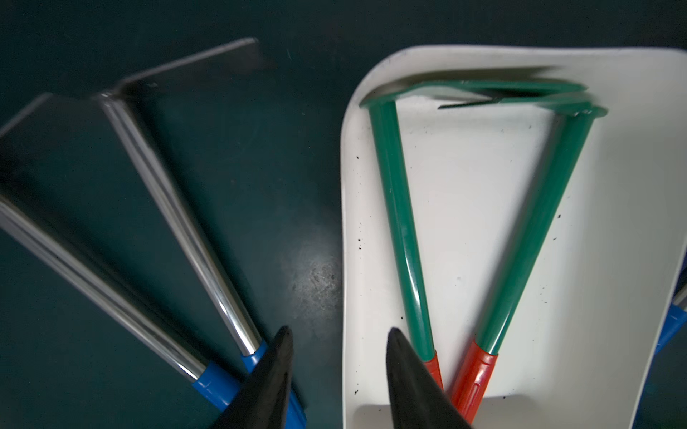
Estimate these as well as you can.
> Is the spot at pixel <552, 226> or is the spot at pixel <173, 40> the farther one from the camera?
the spot at pixel <552, 226>
> is the spot at pixel <537, 145> further away than 43 centimetres from cam
Write 1 for yes and 0 for no.
0
> If I'm looking through this camera, how far away is the spot at pixel <303, 230>?
about 23.3 centimetres
> dist the spot at pixel <537, 145> to the spot at pixel <443, 363>?
about 23.1 centimetres
> how far apart the spot at pixel <303, 230> and the spot at pixel <173, 40>
about 18.2 centimetres
> How much distance separates the camera from the spot at pixel <443, 363>?
about 26.8 centimetres
> Checking: how far is the spot at pixel <146, 120> from the spot at pixel <552, 226>?
about 39.0 centimetres
> Looking at this photo, what's the depth of the spot at pixel <146, 120>?
about 20.7 centimetres
